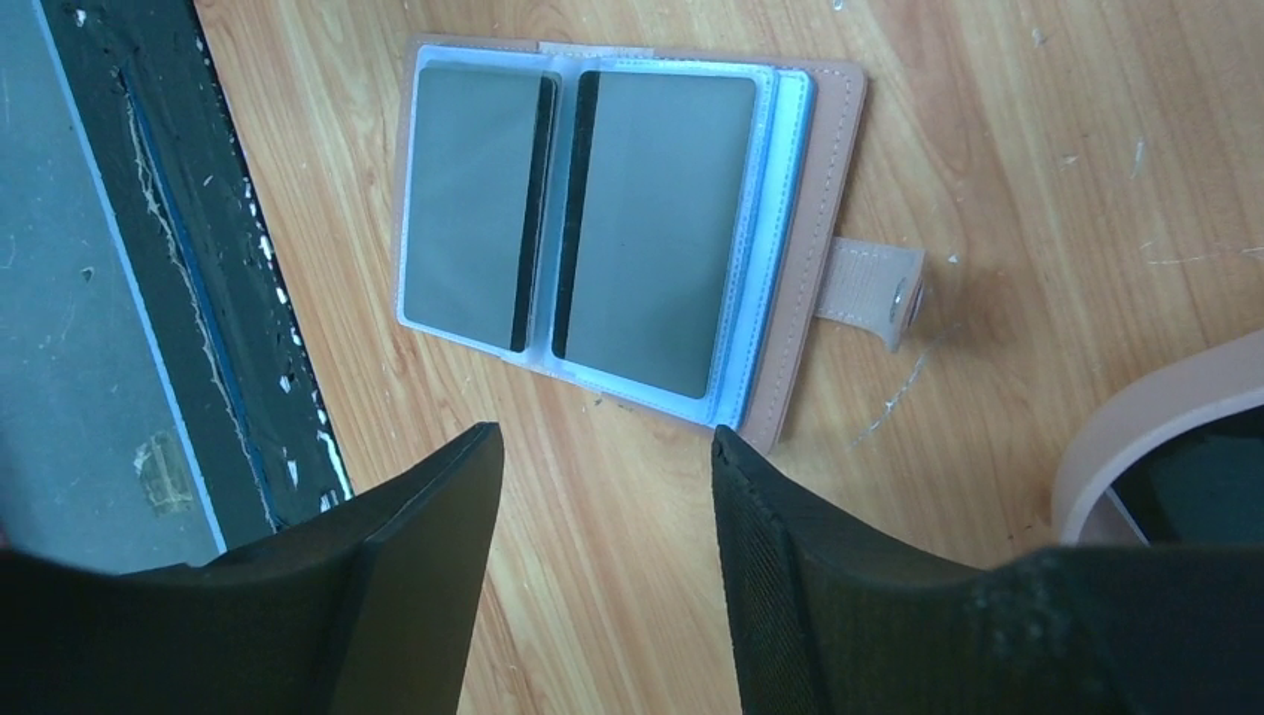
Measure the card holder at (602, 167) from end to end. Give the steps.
True size ≈ 9.6 cm
Edges: (561, 378), (617, 56)
Size in pixels = √((617 - 561)² + (378 - 56)²) = 327 px
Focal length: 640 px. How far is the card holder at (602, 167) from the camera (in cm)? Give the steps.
Depth = focal length · true size / size in pixels = 640 · 9.6 / 327 = 18.8 cm
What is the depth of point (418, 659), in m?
0.090
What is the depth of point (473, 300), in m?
0.216
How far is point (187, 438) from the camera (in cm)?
35.2
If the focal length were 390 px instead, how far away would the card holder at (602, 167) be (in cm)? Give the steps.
Depth = focal length · true size / size in pixels = 390 · 9.6 / 327 = 11.4 cm
